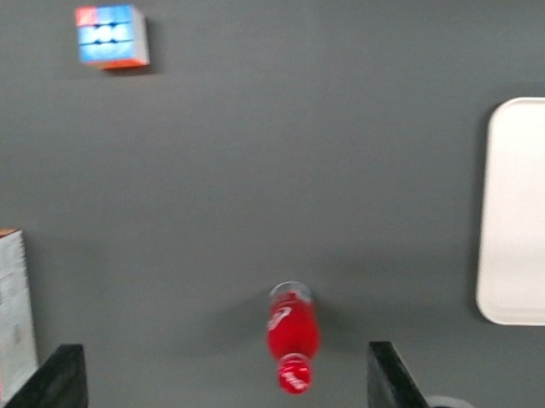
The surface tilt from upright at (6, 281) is 3 degrees.
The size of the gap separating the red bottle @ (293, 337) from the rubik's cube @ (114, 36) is 29 cm.
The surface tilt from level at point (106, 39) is 3 degrees.
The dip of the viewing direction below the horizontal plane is 81 degrees.
